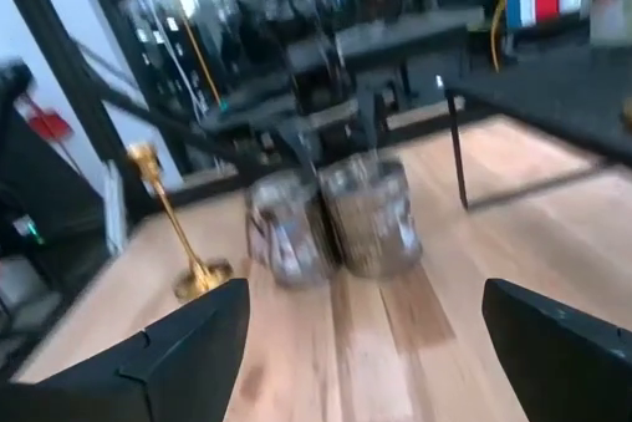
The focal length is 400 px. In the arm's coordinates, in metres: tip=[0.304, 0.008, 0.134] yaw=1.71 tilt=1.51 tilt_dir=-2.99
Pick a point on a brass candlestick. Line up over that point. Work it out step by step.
Brass candlestick: at (205, 274)
Where the gripper would land: below the picture
Offset right in the picture ~ -0.196 m
Offset up in the picture ~ 0.291 m
Picture right, in the arm's axes = (cos(yaw), sin(yaw)) = (cos(1.71), sin(1.71)) = (-0.139, 0.990)
Picture up, in the arm's axes = (-sin(yaw), cos(yaw)) = (-0.990, -0.139)
Move = offset right * picture right + offset up * picture up = -0.196 * (-0.139, 0.990) + 0.291 * (-0.990, -0.139) = (-0.261, -0.234) m
Goal = tip + move = (0.304, 0.008) + (-0.261, -0.234) = (0.043, -0.226) m
Distance to move = sqrt((-0.261)**2 + (-0.234)**2) = 0.351 m
Lined up to begin with (within 0.02 m)? 0.351 >= 0.02, so no
